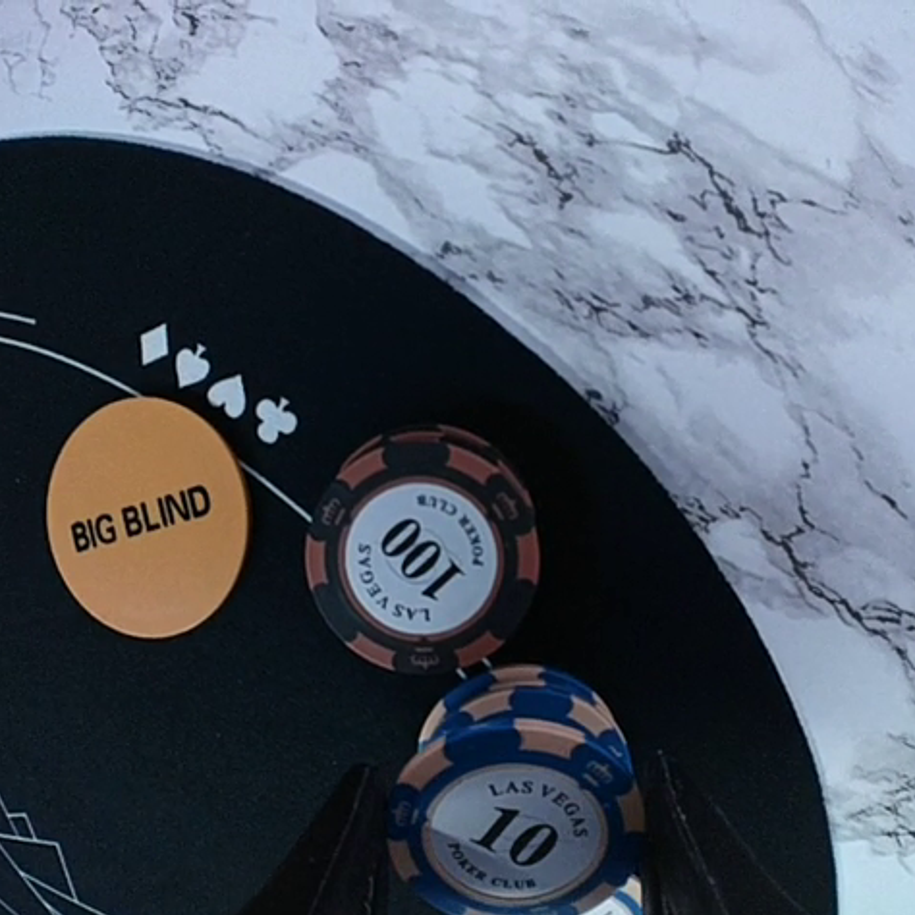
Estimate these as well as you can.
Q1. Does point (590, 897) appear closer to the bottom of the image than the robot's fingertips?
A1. Yes.

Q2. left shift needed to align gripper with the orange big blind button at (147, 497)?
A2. yes

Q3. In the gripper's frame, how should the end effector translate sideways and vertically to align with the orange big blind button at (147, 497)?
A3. Move the gripper 7.3 cm to the left and 2.8 cm up.

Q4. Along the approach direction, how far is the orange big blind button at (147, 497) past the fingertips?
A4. It's 4.3 cm.

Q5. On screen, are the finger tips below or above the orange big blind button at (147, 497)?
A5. In the frame, the finger tips are below the orange big blind button at (147, 497).

